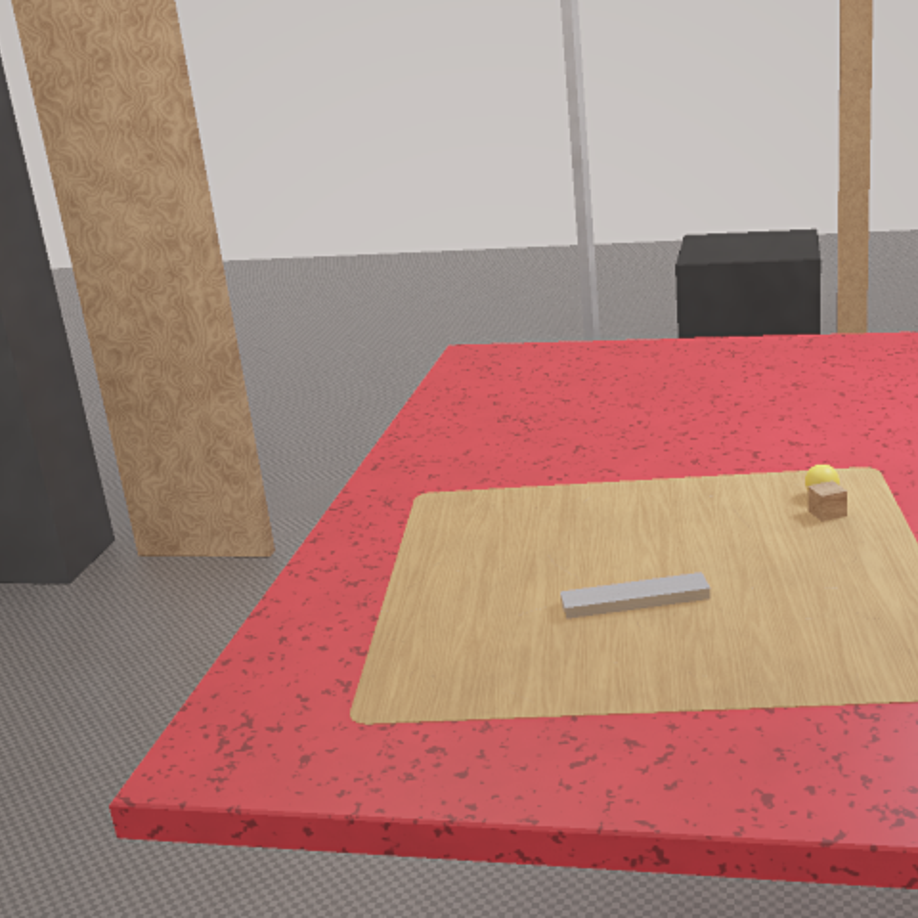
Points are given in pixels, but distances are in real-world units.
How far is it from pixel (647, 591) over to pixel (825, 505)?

20 centimetres.

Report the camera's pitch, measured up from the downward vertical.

67 degrees.

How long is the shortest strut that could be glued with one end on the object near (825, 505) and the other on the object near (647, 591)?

14 centimetres.

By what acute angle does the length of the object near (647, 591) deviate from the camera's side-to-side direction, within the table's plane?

5 degrees.

